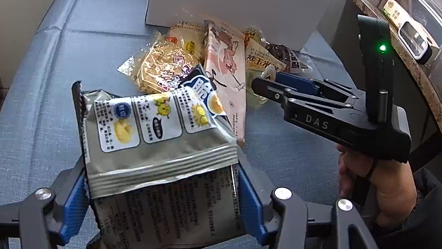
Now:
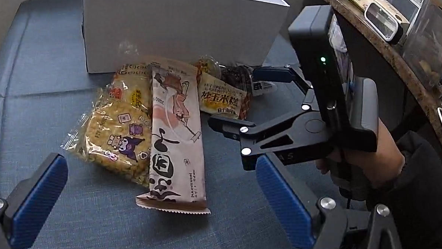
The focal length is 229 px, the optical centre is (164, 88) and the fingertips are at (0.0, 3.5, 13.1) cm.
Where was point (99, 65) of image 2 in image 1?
[157, 17]
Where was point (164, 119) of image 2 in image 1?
[216, 64]
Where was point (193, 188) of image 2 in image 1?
[235, 128]
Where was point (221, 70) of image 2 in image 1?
[264, 44]
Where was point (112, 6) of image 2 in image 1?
out of view
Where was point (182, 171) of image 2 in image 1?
[227, 111]
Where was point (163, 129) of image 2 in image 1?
[215, 71]
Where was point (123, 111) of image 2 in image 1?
[178, 54]
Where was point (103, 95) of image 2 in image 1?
[161, 38]
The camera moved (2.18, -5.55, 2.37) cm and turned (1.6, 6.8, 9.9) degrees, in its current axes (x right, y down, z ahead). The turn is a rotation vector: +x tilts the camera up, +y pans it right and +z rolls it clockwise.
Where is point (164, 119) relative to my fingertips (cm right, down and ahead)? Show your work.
Match in image 1: (216, 64)
Lens distortion: small
With the camera's turn undone = (216, 64) rotated by (-1.6, -6.8, -9.9) degrees = (184, 65)
Shift in y = 65 − 119 = -54 px
Pixels from centre = 65 − 88 = -23 px
Depth = (focal length × move down − pixels from centre × move ahead) / shift = (229 × (-5.55) − (-23) × 2.37) / (-54) = (-1270.95 − (-54.51)) / (-54) = -1216.44 / (-54) = 22.5 cm
Right of the camera = (x − centre x) × depth / focal length = (164 − 164) × 22.5 / 229 = 0.0 cm
Down from the camera = (y − centre y) × depth / focal length = (119 − 88) × 22.5 / 229 = 3.0 cm
Offset = (right, down, depth) − fingertips = (0.0, 3.0, 22.5) − (0.0, 3.5, 13.1) = (0.0, -0.5, 9.4) cm
Between the fingers? no
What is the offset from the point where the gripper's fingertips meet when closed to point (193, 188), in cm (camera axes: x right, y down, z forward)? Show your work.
Match in image 1: (235, 128)
Lens distortion: too large to triangulate
Depth by eye ≈ 18.9 cm
Right of the camera ≈ 2.6 cm
Down from the camera ≈ 8.9 cm
Offset = (right, down, depth) − fingertips = (2.6, 8.9, 18.9) − (0.0, 3.5, 13.1) = (2.6, 5.4, 5.8) cm
Between the fingers? no
